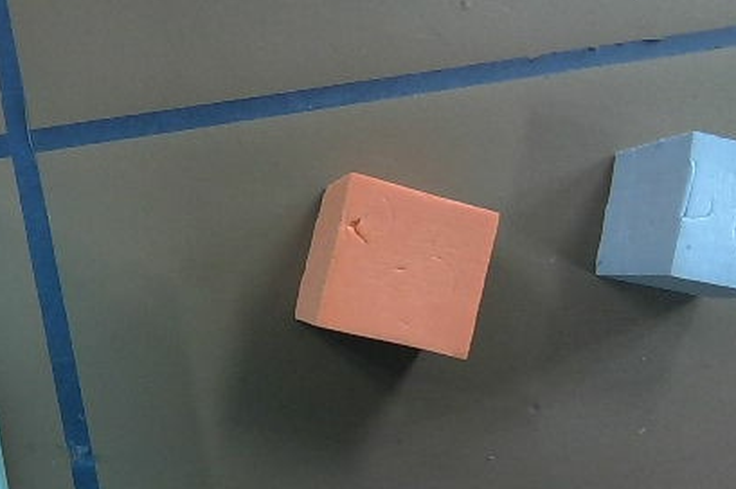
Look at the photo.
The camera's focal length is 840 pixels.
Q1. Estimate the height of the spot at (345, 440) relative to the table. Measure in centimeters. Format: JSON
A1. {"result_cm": 0.0}

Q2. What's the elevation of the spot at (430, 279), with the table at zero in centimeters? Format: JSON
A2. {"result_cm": 5.8}

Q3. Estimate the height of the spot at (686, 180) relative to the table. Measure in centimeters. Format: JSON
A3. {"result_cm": 5.8}

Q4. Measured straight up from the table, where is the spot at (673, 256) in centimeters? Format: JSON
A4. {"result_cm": 5.8}

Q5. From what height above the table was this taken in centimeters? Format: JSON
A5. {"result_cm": 36.8}

